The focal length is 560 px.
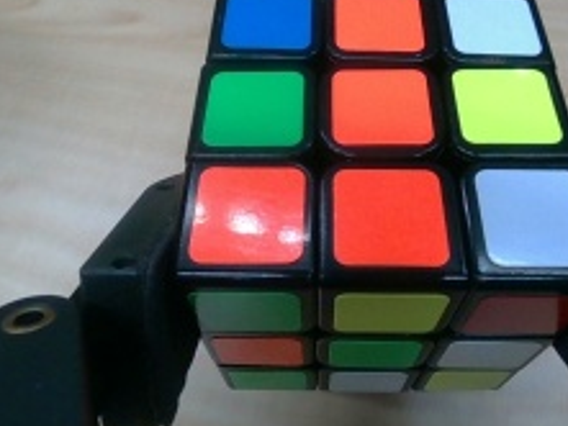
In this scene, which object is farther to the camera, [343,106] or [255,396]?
[255,396]

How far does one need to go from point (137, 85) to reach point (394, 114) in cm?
16.8

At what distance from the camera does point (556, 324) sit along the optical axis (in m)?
0.07

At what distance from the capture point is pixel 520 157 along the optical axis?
0.229 ft

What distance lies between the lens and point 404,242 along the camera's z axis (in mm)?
65

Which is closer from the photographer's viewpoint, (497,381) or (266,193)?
(266,193)

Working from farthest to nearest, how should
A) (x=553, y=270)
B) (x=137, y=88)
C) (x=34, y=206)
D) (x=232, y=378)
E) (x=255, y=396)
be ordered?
(x=137, y=88), (x=34, y=206), (x=255, y=396), (x=232, y=378), (x=553, y=270)

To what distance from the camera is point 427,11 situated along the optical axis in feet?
0.27

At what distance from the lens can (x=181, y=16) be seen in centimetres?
24.4

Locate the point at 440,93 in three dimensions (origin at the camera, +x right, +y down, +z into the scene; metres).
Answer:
(0.022, -0.016, 0.075)

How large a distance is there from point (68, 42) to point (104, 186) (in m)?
0.08

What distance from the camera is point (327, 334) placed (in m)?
0.08

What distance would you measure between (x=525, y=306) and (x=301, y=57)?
0.146ft

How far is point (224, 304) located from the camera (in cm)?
6.9

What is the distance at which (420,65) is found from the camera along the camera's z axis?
0.08 m

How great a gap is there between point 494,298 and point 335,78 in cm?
3.6

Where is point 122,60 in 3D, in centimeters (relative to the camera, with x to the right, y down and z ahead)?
(-6.6, -6.3, 22.9)

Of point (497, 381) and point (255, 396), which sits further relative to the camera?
point (255, 396)

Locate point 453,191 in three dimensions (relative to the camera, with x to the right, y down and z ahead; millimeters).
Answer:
(21, -3, 68)

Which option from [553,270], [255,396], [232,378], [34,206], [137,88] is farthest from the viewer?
[137,88]

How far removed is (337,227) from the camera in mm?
66
